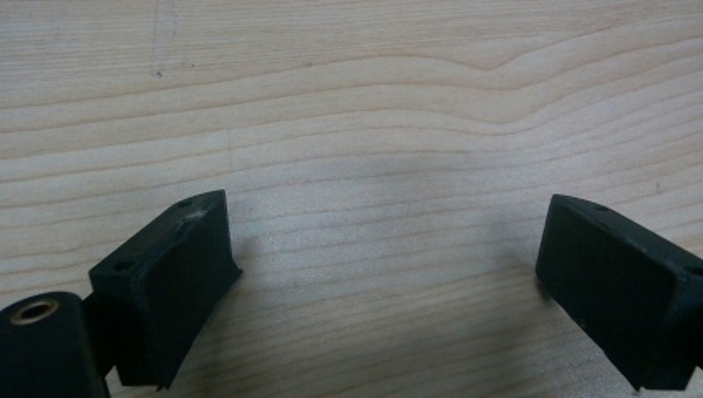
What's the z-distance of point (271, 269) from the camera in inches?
Point (271, 269) sits 4.0 inches from the camera.
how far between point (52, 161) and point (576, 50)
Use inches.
The distance separating point (52, 161) and point (576, 50) is roughly 7.5 inches.
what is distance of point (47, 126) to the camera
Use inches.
Point (47, 126) lies at roughly 4.8 inches from the camera.
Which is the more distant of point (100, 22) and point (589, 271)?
Comparing point (100, 22) with point (589, 271), the object at greater depth is point (100, 22).
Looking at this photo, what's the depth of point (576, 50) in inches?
From the lens, point (576, 50) is about 5.5 inches away.
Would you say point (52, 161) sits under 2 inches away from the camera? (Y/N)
N
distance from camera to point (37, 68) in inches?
From the lens, point (37, 68) is about 5.2 inches away.
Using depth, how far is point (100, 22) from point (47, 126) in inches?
Going straight from point (100, 22) to point (47, 126) covers 2.0 inches.
